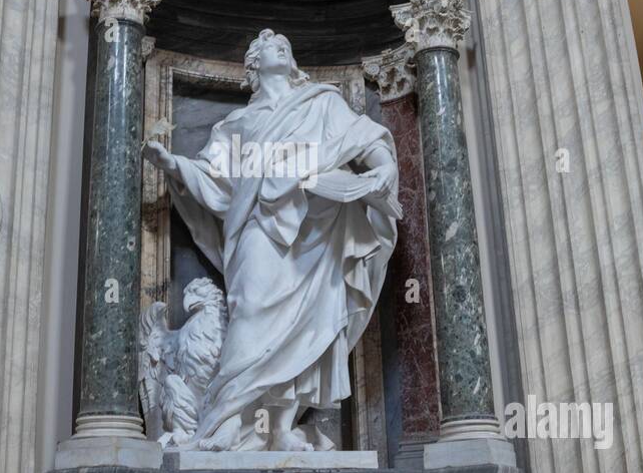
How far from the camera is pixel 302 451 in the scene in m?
4.23

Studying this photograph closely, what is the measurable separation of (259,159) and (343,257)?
1.75ft

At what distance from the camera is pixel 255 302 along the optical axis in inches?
171

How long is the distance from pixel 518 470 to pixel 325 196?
1.29 m

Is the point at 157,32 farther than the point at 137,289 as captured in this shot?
Yes

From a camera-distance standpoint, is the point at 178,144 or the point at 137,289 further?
the point at 178,144

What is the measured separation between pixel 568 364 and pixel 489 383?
415 millimetres

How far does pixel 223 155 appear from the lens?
465 cm

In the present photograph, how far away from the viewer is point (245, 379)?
4.24 metres

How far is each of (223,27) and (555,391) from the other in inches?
89.4

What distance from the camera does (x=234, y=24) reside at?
206 inches

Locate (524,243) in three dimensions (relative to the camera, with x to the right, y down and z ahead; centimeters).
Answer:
(87, 3, 475)

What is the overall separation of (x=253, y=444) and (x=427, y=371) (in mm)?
857

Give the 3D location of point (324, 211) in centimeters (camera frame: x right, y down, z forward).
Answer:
(1, -10, 452)

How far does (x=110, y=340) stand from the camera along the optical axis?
13.0 ft

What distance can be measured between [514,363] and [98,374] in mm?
1750

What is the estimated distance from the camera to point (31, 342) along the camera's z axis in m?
4.01

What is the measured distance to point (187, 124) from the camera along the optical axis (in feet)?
16.8

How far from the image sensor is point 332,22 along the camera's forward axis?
5344 mm

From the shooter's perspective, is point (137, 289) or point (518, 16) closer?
point (137, 289)

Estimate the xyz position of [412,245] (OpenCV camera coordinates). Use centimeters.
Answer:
(40, 4, 487)
